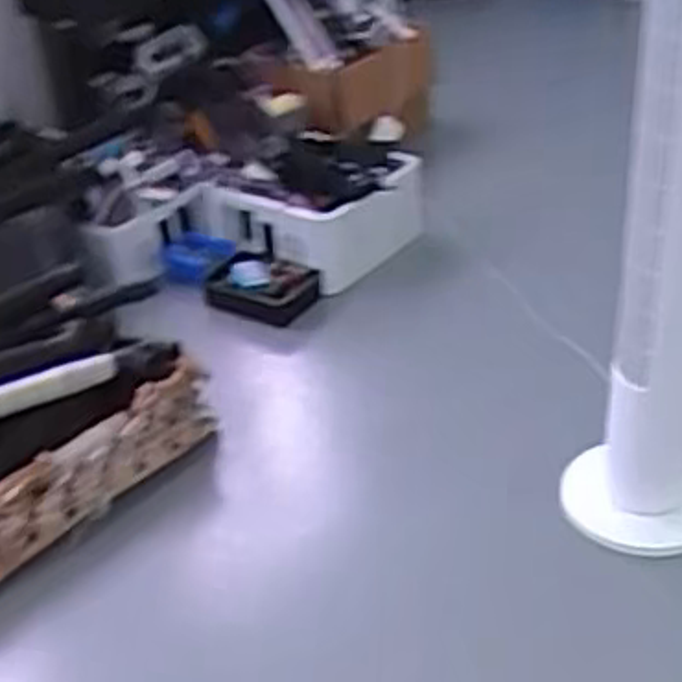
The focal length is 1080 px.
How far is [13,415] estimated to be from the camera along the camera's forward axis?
196.5 cm

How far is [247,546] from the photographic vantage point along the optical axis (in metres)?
2.000

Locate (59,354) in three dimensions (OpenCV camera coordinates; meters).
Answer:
(-0.533, 0.028, 2.076)

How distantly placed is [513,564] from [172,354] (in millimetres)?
801

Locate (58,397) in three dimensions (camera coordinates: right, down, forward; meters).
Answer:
(-0.519, 0.105, 2.002)

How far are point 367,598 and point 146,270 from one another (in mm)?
1240

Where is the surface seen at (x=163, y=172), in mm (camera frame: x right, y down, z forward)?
(-467, -442, 2899)

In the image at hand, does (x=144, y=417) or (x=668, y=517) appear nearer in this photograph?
(x=668, y=517)

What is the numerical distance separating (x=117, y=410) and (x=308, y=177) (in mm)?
959

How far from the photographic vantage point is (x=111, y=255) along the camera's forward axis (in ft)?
9.591

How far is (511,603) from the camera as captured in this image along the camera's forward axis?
1.910 m

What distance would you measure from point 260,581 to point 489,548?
422mm

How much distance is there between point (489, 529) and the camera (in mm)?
1952

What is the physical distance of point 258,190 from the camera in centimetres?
282.3

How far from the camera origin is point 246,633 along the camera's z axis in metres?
1.937

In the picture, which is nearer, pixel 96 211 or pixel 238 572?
pixel 238 572

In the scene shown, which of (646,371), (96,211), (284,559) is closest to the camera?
(646,371)

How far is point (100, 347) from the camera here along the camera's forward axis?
217.8cm

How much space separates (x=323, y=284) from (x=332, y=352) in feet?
1.674

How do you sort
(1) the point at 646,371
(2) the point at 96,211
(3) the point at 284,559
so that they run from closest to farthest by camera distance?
(1) the point at 646,371 < (3) the point at 284,559 < (2) the point at 96,211

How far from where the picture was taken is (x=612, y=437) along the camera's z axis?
194.3cm

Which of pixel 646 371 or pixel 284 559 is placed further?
pixel 284 559

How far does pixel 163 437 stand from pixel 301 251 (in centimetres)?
87.6
